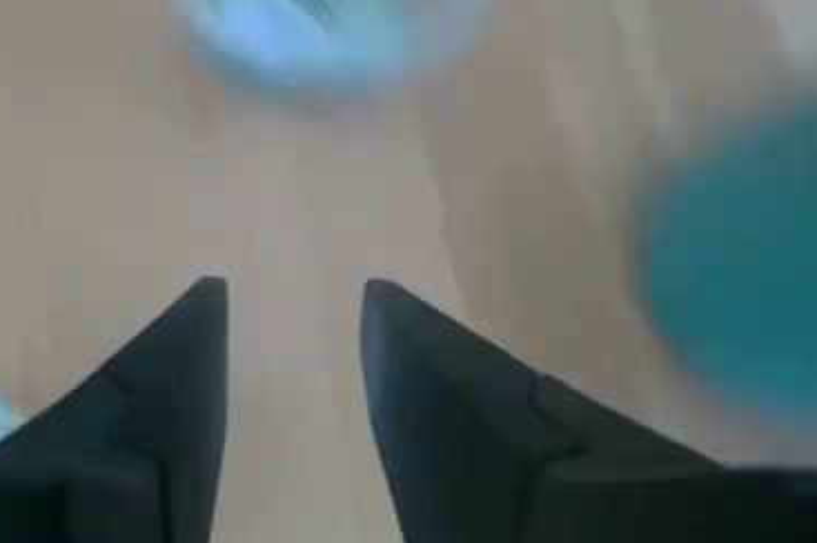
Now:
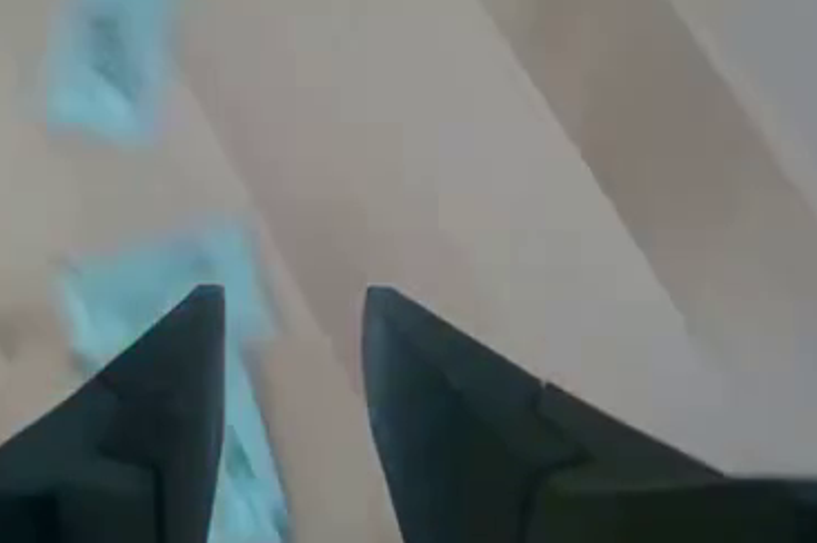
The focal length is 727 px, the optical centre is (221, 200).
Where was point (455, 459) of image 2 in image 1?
on the gripper
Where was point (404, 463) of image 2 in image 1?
on the gripper
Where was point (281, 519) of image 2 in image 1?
out of view
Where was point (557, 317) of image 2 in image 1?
out of view
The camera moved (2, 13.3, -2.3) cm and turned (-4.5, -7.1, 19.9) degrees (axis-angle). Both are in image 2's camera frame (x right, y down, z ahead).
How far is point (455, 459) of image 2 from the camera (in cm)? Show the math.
Match in image 1: it moves with the camera, so can't triangulate
Depth ~ 7.0 cm
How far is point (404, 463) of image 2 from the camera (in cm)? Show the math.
Match in image 1: it moves with the camera, so can't triangulate
Depth ~ 8.4 cm
